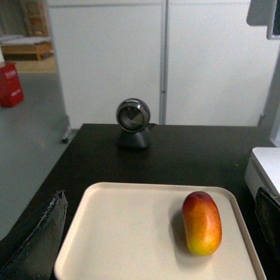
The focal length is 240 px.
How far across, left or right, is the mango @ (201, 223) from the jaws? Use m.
right 0.088 meters

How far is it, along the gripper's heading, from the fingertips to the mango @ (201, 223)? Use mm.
168 millimeters

